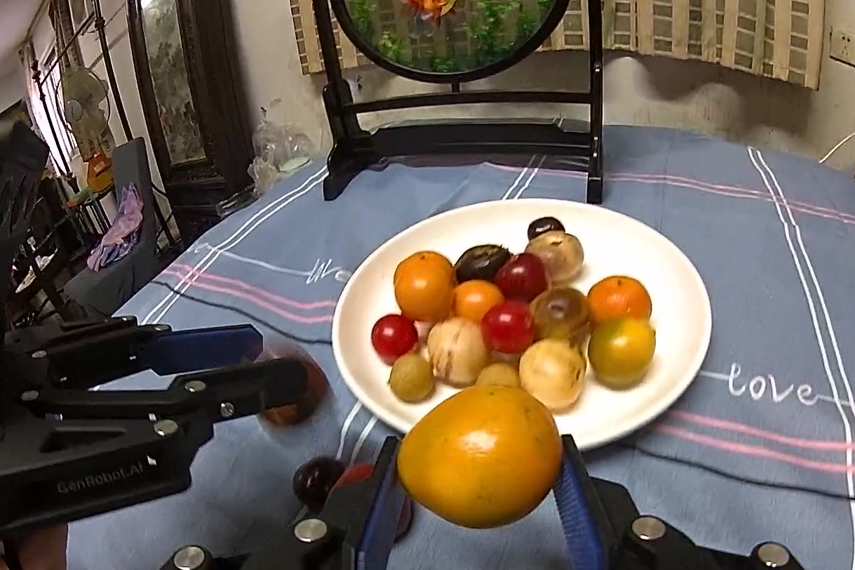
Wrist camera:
1. What's the camera depth reading for the white plate, in mm?
331 mm
2. How far does the orange fruit at [481, 458] lie from the point of view of this shot, in mm?
94 mm
3. What width must the gripper clear to close on the orange fruit at [481, 458], in mm?
35 mm
